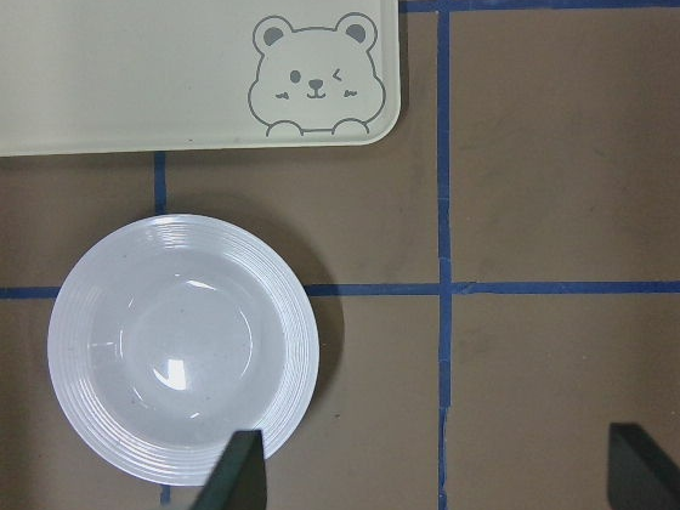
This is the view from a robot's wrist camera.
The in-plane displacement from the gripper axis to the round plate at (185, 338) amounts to 18.9cm left and 6.6cm down.
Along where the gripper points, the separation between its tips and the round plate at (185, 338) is 31.7cm.
